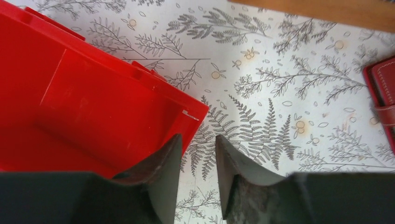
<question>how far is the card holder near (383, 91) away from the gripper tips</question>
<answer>19.2 centimetres.</answer>
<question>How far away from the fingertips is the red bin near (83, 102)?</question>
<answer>14.9 centimetres.</answer>
